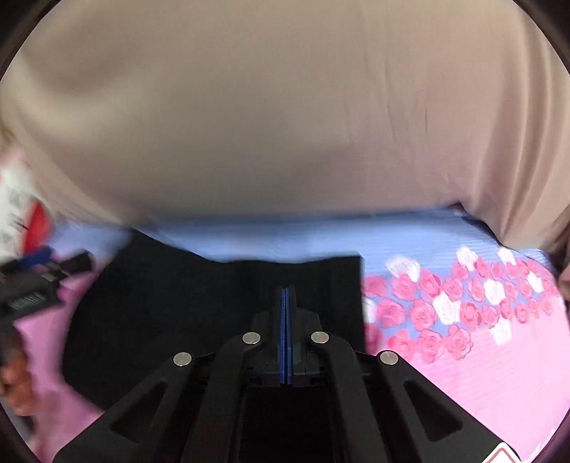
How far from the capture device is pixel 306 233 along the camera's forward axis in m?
0.271

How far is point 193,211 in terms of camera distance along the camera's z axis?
254 millimetres

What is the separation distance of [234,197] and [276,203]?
4.4 cm

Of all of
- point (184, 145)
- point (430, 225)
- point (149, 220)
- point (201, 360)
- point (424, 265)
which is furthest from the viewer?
point (149, 220)

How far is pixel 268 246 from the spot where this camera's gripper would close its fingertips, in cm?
14.1

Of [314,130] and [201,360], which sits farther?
[314,130]

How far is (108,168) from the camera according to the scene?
0.176 meters

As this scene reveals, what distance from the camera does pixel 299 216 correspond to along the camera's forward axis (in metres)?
0.263

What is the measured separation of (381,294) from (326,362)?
153 mm

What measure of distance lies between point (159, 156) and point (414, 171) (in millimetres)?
228

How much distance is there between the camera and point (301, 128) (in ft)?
0.461

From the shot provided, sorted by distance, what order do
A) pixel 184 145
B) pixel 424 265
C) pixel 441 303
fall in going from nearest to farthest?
pixel 184 145, pixel 441 303, pixel 424 265

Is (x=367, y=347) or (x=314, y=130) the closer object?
(x=314, y=130)

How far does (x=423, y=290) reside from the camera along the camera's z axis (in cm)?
19.3

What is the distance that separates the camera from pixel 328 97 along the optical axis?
0.393 ft

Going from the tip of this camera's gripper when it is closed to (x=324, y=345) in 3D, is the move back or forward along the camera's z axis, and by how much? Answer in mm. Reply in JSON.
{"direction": "back", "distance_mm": 54}

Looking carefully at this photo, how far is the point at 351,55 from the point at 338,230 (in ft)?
0.657

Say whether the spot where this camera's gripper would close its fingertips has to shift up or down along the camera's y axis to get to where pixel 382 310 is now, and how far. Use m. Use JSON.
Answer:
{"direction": "down", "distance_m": 0.030}

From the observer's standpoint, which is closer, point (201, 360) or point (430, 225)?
point (201, 360)

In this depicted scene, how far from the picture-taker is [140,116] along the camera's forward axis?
0.420ft

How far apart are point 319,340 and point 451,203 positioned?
242 mm

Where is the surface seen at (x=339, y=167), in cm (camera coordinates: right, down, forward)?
(4.3, -5.9, 17.0)

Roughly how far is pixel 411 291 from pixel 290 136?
18.4 cm

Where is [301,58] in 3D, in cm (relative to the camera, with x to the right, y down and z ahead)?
(0.9, -10.9, 10.0)

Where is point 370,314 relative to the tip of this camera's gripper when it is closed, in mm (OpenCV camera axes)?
(77, 33, 57)

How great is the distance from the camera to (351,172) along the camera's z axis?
0.576ft

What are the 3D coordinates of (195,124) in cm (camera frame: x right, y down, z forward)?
(-6.8, -8.6, 13.8)
